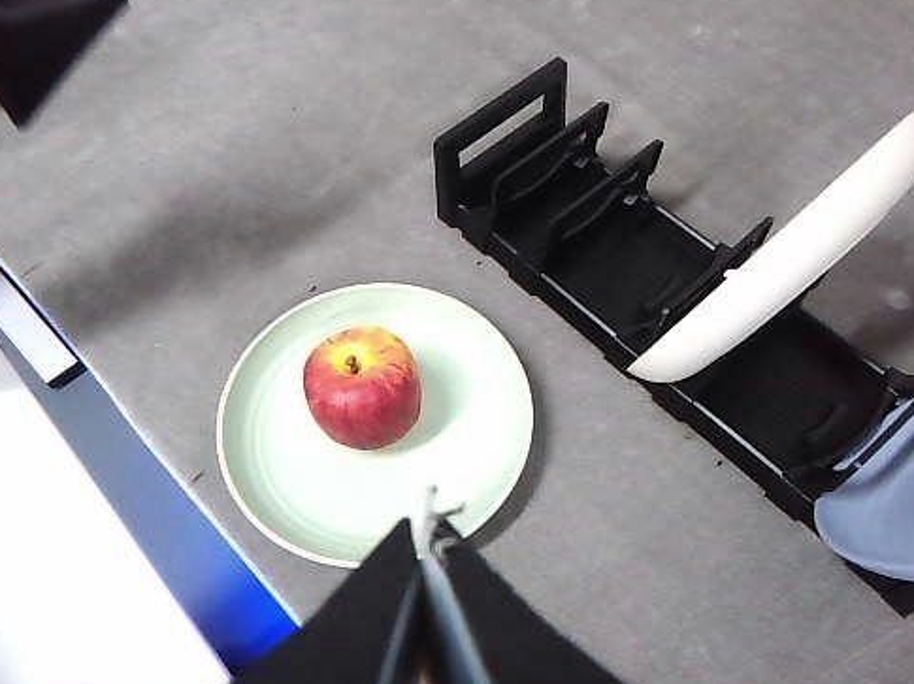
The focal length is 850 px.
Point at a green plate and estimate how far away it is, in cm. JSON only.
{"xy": [325, 500], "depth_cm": 52.7}
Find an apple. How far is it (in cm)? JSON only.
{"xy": [362, 374], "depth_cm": 49.6}
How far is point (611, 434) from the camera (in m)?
0.549
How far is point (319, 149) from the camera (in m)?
0.680
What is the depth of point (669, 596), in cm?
49.6
